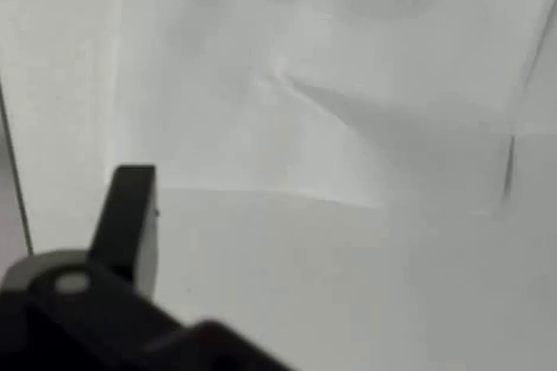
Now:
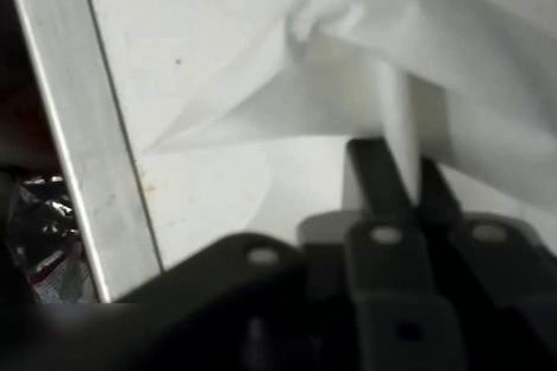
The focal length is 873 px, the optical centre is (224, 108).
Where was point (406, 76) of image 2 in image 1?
out of view
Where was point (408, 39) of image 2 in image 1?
out of view
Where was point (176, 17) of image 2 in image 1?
out of view
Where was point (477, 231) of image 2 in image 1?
on the gripper
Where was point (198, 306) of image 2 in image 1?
on the gripper
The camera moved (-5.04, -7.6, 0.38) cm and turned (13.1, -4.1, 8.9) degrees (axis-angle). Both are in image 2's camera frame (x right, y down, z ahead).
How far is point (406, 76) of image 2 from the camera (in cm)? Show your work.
Same point in image 1: out of view, so can't triangulate
Depth by eye: about 15.9 cm
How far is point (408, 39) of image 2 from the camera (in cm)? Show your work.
Same point in image 1: out of view, so can't triangulate
Depth by eye: about 15.8 cm
